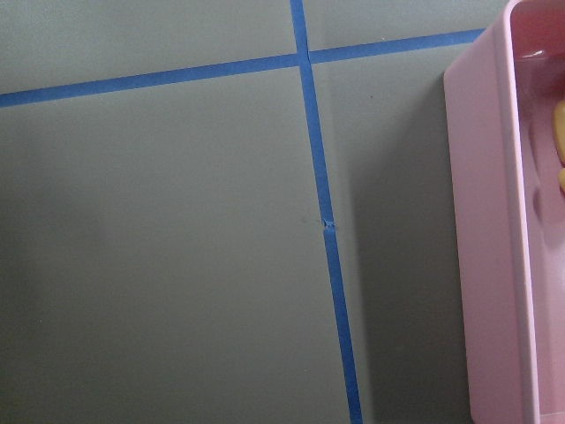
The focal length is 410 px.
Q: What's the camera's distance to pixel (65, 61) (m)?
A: 0.323 metres
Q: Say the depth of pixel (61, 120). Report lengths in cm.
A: 32.5 centimetres
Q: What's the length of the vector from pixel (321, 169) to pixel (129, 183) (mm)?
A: 156 millimetres
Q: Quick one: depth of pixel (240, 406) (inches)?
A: 13.6 inches
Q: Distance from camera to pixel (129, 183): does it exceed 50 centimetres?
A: no
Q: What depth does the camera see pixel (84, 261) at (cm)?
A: 33.3 centimetres
